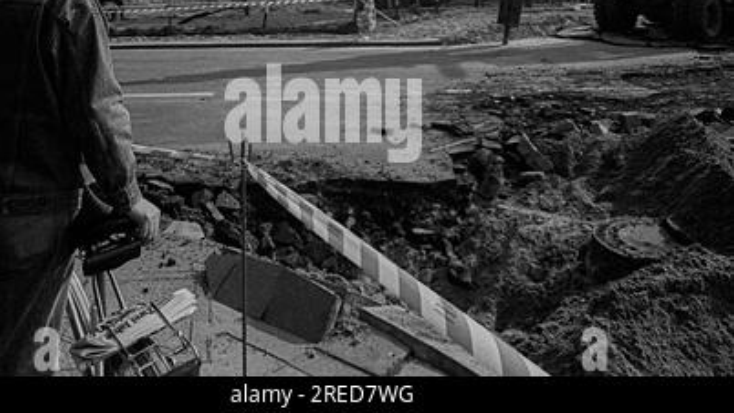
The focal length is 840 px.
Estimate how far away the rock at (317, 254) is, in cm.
643.4
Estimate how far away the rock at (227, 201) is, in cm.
694.3
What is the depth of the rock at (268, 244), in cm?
638.3
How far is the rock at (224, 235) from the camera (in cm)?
639.5
